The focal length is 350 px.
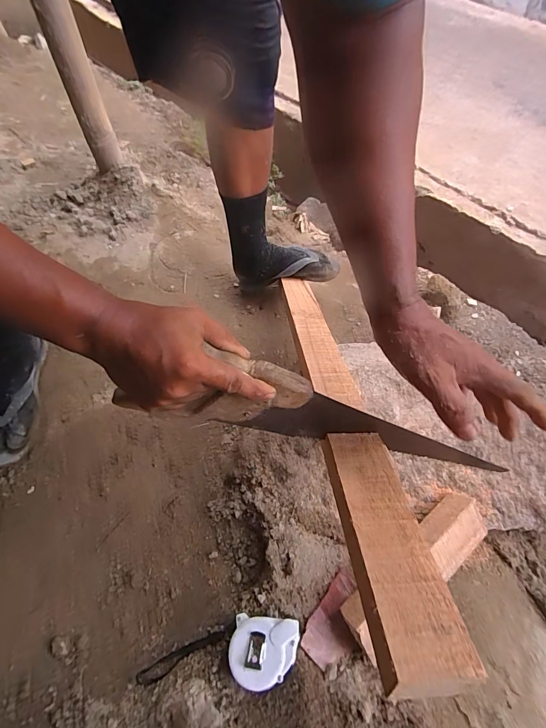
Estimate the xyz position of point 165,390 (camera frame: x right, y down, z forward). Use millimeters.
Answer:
(-84, 21, 272)

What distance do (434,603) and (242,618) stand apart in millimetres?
266

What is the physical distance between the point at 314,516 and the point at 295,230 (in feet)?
3.401

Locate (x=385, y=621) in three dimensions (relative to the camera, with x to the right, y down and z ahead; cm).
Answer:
(7.7, 17.6, 23.9)

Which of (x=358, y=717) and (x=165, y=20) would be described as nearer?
(x=358, y=717)

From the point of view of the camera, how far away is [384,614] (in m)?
0.242

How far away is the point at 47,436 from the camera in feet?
1.928

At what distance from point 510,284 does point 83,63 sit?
1831 mm

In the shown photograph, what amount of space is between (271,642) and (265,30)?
2.506ft

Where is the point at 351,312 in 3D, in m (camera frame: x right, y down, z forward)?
(0.199, -0.130, 0.884)

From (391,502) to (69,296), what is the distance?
317 mm

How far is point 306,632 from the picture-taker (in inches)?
16.68

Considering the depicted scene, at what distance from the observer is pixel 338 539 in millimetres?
498

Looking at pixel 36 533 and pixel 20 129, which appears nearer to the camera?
pixel 36 533

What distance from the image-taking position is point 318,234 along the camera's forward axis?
125.5cm

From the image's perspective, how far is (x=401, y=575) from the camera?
0.265m

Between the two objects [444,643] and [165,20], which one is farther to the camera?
[165,20]

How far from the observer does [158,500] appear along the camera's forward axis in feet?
1.769

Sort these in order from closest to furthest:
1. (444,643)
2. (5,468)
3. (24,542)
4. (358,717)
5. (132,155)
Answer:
(444,643), (358,717), (24,542), (5,468), (132,155)

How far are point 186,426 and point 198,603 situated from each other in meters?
0.269

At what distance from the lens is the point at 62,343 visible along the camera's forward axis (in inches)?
10.62

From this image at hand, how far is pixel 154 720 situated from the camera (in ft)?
1.230

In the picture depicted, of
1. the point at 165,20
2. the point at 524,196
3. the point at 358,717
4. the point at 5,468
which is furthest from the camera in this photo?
the point at 524,196
